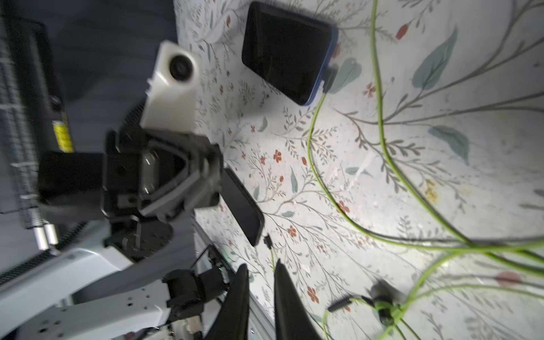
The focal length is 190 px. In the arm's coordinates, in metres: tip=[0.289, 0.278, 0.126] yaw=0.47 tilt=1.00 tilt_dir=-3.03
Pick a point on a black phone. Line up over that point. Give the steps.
Black phone: at (289, 43)
Going straight down, the gripper lands at: (377, 219)
Gap right in the image ≈ -0.099 m
Gap up in the image ≈ 0.154 m
Image right, in the arm's axes = (cos(yaw), sin(yaw)) = (cos(0.47), sin(0.47)) = (0.892, 0.453)
Image up, in the arm's axes = (-sin(yaw), cos(yaw)) = (-0.453, 0.892)
Move = gap right * image right + gap up * image up = -0.099 * (0.892, 0.453) + 0.154 * (-0.453, 0.892) = (-0.158, 0.093) m
New position = tip + move = (0.289, 0.278) + (-0.158, 0.093) = (0.131, 0.371) m
Length of the move = sqrt((-0.158)^2 + 0.093^2) = 0.183 m
Lined up before the move (within 0.02 m)? 0.183 >= 0.02, so no
